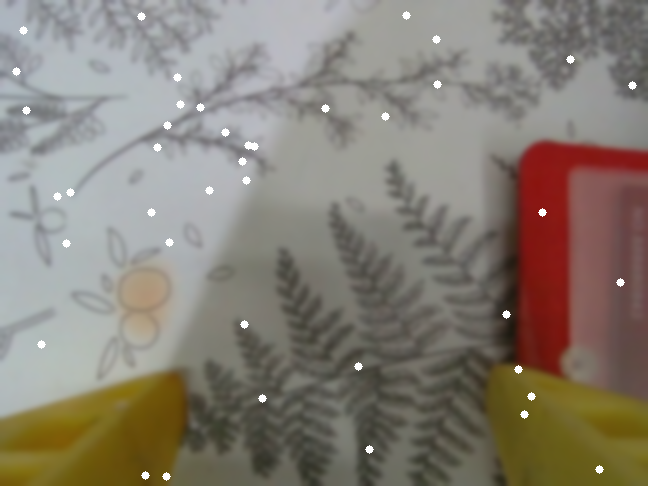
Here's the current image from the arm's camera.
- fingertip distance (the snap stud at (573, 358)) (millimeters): 58
